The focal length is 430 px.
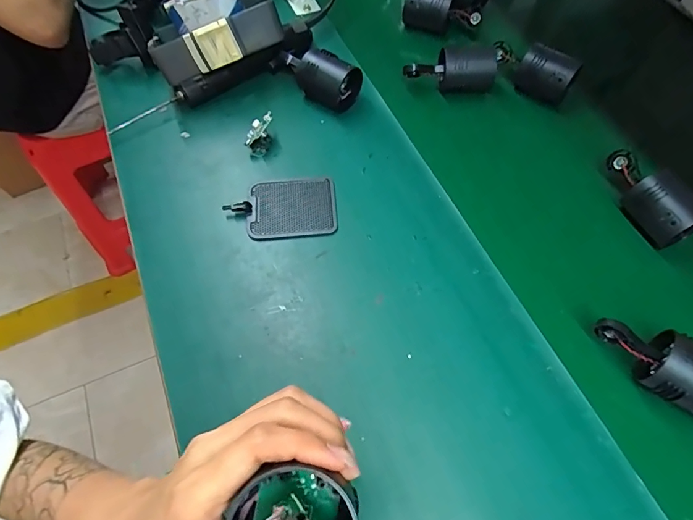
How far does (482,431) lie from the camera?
1.262ft

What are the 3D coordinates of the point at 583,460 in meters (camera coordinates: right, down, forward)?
(0.201, 0.170, 0.361)

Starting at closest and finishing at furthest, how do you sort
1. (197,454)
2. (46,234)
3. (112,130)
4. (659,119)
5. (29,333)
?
(197,454) → (112,130) → (659,119) → (29,333) → (46,234)

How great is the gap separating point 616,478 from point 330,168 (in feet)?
1.349

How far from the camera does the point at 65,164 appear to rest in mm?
965

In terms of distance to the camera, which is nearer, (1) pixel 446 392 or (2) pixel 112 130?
(1) pixel 446 392

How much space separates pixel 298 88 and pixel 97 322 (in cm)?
99.1

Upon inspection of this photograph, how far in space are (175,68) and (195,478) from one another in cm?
48.5

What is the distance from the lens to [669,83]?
29.63 inches

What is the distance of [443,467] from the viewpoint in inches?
14.85

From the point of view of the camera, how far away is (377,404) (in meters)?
0.396

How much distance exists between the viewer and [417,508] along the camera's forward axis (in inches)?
14.32

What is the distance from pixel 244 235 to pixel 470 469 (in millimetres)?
319

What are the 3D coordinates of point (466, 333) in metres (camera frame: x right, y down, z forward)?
(0.116, 0.071, 0.412)

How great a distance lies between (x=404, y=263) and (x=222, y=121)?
1.004 feet

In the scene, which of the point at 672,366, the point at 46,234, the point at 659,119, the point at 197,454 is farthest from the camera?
the point at 46,234

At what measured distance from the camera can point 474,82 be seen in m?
0.568

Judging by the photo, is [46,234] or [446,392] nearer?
[446,392]

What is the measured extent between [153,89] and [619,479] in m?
0.665

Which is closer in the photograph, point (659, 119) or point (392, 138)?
point (392, 138)

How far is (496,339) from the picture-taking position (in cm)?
40.9

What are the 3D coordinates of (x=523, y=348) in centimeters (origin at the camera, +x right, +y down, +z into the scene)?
(16.8, 8.4, 40.5)

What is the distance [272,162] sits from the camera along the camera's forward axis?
522mm
